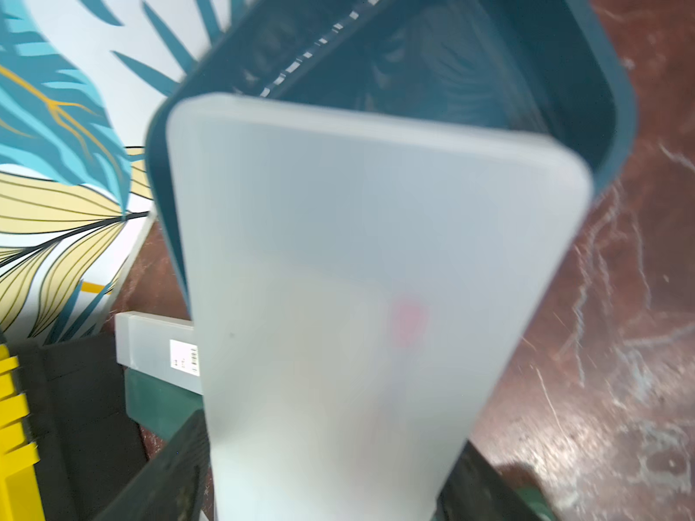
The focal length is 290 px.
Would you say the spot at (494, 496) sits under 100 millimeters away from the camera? Yes
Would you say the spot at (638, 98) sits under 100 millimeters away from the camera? No
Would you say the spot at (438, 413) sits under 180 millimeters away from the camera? Yes
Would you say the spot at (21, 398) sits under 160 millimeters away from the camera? No
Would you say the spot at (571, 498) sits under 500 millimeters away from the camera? Yes
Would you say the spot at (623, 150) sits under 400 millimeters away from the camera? Yes
